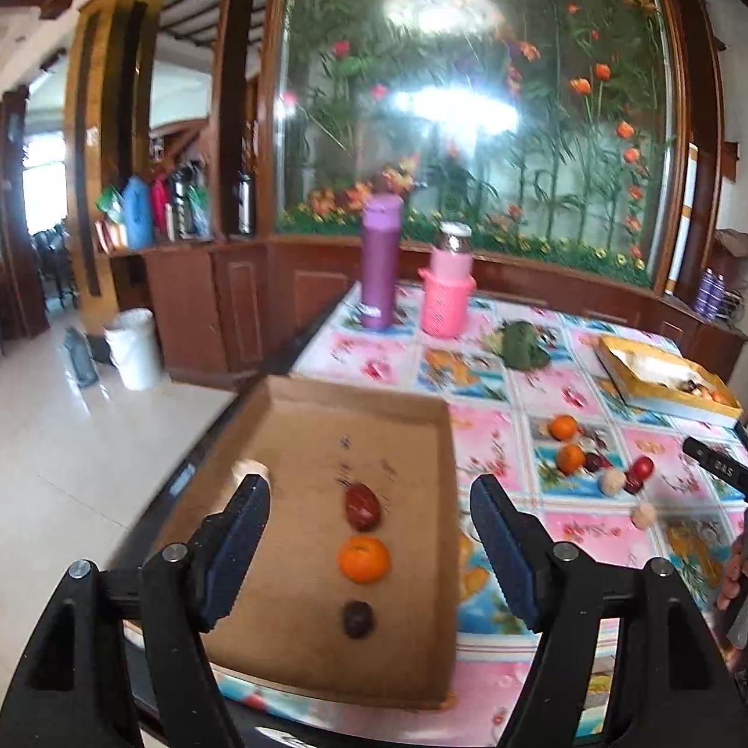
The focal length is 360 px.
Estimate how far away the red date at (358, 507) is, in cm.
28.2
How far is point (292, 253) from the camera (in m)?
1.435
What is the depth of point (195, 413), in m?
1.543
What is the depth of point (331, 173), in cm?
130.4
